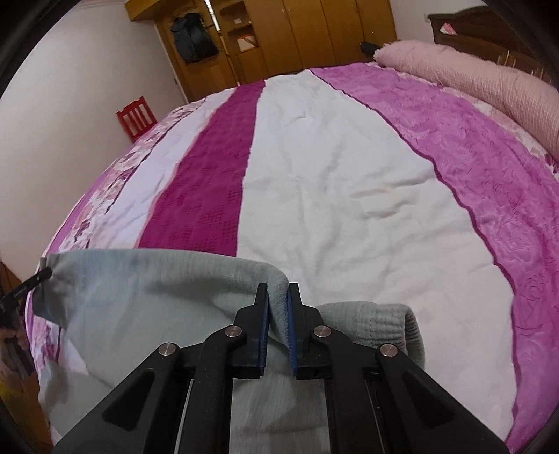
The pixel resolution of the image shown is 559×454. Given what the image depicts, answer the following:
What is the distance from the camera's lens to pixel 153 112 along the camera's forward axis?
2.110m

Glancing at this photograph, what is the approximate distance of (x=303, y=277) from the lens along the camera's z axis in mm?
194

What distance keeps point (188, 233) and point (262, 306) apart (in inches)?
8.52

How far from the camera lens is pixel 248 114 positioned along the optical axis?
0.559 m

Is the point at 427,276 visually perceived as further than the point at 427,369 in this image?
Yes

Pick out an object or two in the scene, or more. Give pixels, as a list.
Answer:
- long pink bolster pillow (489, 84)
- pants (157, 307)

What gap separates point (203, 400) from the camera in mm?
42

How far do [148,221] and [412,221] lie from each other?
38.8cm

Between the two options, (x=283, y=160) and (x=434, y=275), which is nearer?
(x=434, y=275)

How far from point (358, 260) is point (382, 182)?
0.398 ft

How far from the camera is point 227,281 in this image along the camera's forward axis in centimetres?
14.5

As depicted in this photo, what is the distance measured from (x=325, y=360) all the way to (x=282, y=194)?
231mm

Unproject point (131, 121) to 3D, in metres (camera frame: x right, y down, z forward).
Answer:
(-1.582, -1.207, 1.659)

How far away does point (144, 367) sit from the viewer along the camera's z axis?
0.164 feet

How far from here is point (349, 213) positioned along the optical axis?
0.748ft

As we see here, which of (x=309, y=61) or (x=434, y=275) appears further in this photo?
(x=309, y=61)

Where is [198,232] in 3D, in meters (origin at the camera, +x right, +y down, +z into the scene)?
(-0.107, -0.002, 0.269)

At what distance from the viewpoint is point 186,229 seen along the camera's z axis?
279 mm
